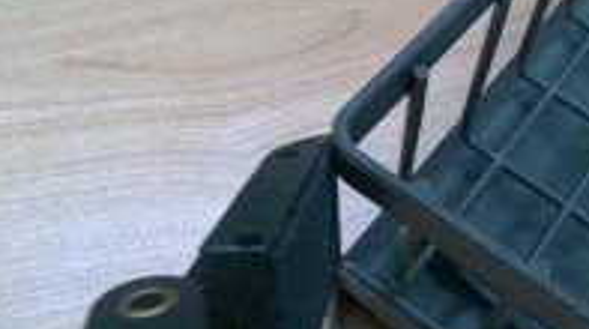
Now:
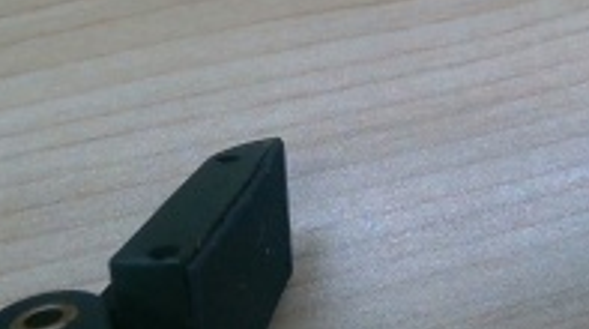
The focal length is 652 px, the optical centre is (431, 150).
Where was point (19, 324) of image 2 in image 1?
on the gripper
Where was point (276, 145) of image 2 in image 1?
on the gripper
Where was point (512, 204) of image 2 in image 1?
out of view
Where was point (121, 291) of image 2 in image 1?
on the gripper
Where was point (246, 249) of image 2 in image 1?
on the gripper
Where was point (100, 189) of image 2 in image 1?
out of view
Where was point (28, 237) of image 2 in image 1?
out of view
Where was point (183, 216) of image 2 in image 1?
on the gripper
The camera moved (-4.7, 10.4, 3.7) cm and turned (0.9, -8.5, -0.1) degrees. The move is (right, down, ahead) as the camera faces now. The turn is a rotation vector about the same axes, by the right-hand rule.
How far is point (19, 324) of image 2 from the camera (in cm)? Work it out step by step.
Same point in image 1: it moves with the camera, so can't triangulate
Estimated depth ~ 6.2 cm
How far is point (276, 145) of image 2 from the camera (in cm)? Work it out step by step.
Same point in image 1: it moves with the camera, so can't triangulate
Estimated depth ~ 9.0 cm
